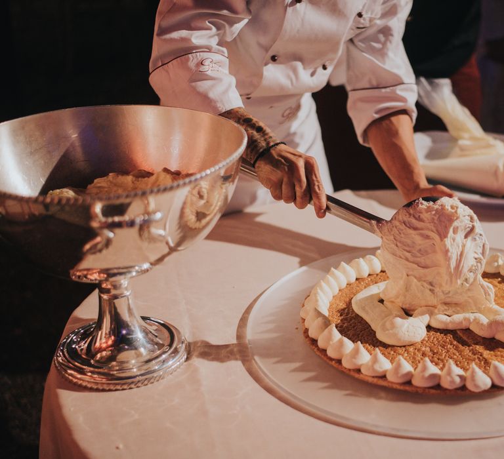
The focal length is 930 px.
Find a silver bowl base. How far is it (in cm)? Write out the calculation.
Pixel: (119, 370)
Edges: (55, 366), (186, 353)
Apparent size = √((186 - 55)² + (366 - 353)²) = 132 px
Actual size ≈ 19.8 cm
Distance = focal length × actual size / apparent size = 930 × 19.8 / 132 = 139.5 cm
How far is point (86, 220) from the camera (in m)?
1.226
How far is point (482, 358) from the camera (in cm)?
138.7
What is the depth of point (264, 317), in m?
1.535
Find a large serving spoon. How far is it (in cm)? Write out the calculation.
Pixel: (346, 207)
Edges: (240, 170), (435, 201)
Apparent size = √((435 - 240)² + (201 - 170)²) = 197 px
Actual size ≈ 33.5 cm
Distance = focal length × actual size / apparent size = 930 × 33.5 / 197 = 158.1 cm
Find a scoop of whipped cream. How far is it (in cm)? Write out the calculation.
Pixel: (436, 259)
Edges: (409, 206), (463, 311)
Apparent size = √((463 - 409)² + (311 - 206)²) = 118 px
Actual size ≈ 18.9 cm
Distance = focal length × actual size / apparent size = 930 × 18.9 / 118 = 149.0 cm
